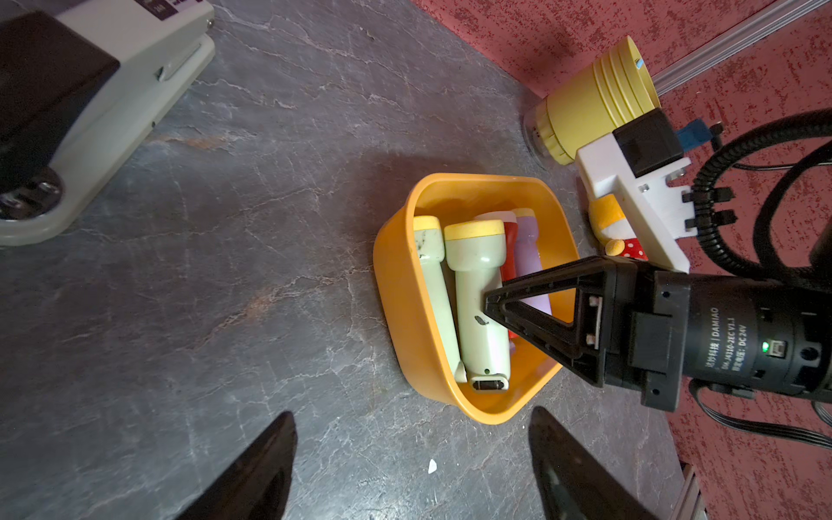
> To close the gap between the grey-white stapler and the pale green flashlight by moving only the grey-white stapler, which way should the arm slide it in the image, left or right?
right
> If objects in the photo were listed from top to bottom, which of the pale green flashlight or the grey-white stapler would come later?
the pale green flashlight
> Would tapping the grey-white stapler from the left move it closer to the middle of the image?
yes
> Camera's-eye view: which sideways move, right or left, would risk hitting the pale green flashlight?
right
> In a depth visualization where nearer surfaces are drawn brighter, which would appear brighter, the grey-white stapler or the pale green flashlight?
the grey-white stapler
> Reading the image from its top edge downward, does the pale green flashlight come before the grey-white stapler?
no
